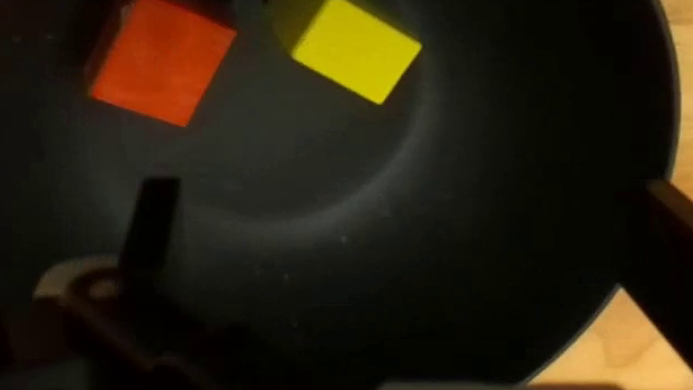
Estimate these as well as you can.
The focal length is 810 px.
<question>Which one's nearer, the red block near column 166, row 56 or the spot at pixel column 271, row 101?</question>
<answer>the red block near column 166, row 56</answer>
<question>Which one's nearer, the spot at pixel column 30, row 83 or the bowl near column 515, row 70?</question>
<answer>the spot at pixel column 30, row 83</answer>
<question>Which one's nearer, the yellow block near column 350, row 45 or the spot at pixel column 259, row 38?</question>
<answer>the yellow block near column 350, row 45</answer>
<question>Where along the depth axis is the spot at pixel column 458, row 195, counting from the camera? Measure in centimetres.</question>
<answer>around 24.2 centimetres</answer>
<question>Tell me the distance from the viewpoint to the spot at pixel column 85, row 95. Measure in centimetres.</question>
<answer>around 20.9 centimetres</answer>
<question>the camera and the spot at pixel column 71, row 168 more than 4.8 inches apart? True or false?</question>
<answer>true</answer>
